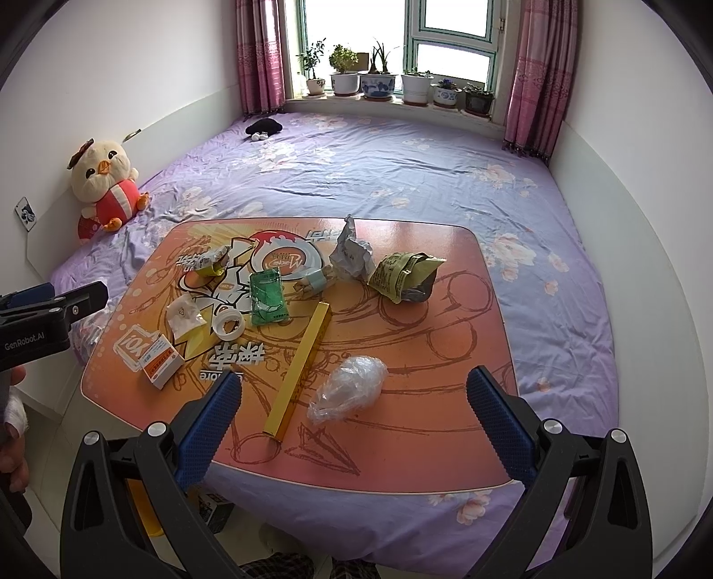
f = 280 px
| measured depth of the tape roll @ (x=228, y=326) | 12in |
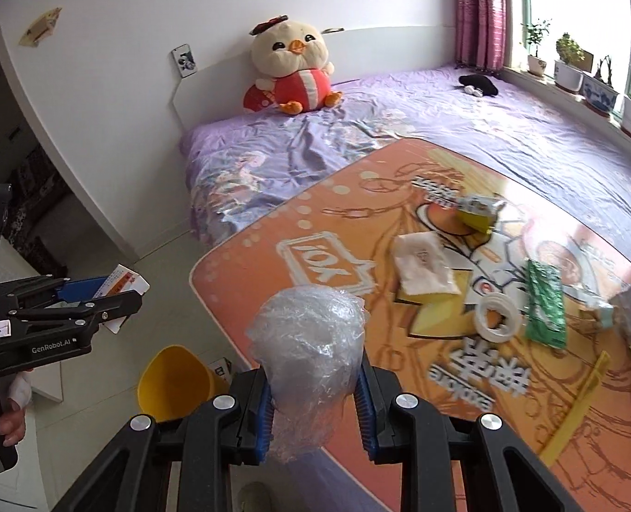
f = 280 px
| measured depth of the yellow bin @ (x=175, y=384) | 27in |
